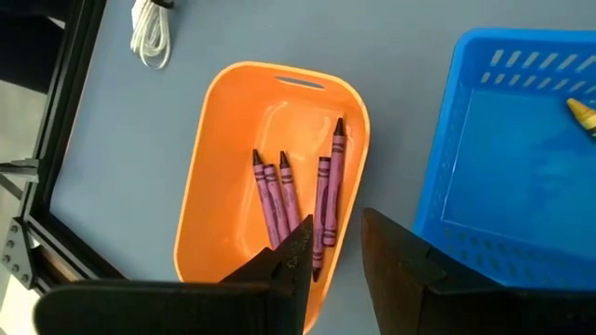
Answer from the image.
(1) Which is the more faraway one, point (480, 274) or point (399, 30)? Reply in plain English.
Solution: My answer is point (399, 30).
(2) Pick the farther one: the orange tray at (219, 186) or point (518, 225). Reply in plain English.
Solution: The orange tray at (219, 186) is more distant.
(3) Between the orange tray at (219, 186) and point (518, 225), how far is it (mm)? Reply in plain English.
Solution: About 192 mm.
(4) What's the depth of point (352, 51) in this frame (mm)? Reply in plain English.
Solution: Depth: 212 mm.
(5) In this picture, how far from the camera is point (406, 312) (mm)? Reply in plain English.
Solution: Around 69 mm.
